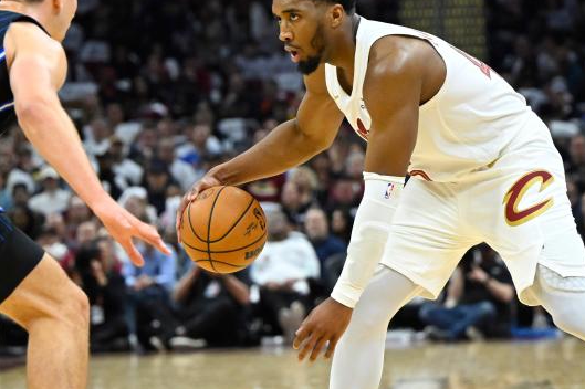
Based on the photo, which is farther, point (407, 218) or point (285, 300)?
point (285, 300)

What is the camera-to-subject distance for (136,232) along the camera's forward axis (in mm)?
3381

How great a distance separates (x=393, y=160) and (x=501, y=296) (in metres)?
8.90

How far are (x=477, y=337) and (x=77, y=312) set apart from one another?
30.7 ft

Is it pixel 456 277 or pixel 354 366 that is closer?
pixel 354 366

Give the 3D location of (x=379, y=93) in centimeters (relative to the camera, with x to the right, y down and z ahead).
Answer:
(27, -32, 413)

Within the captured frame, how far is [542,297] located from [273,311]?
8574 millimetres

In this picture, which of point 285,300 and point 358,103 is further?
point 285,300

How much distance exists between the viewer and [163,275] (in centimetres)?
1322

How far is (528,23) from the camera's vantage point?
1907 cm

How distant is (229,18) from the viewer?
19.9m

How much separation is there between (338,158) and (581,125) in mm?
3238

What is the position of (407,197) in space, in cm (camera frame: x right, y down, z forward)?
(40, 1, 460)

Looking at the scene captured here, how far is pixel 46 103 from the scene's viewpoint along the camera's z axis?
3474mm

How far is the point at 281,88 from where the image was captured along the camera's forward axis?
17.7 metres

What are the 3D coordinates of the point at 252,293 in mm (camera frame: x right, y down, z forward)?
(-396, 985, 12990)

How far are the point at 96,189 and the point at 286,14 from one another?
1.14 metres

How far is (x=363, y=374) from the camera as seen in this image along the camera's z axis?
14.3ft

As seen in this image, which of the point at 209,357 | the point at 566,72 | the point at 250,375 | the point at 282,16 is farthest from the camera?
the point at 566,72

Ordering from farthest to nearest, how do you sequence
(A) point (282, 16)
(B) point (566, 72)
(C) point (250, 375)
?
(B) point (566, 72)
(C) point (250, 375)
(A) point (282, 16)

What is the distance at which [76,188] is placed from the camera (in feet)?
11.2

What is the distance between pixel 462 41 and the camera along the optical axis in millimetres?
21491

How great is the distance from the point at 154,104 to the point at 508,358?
8.93m
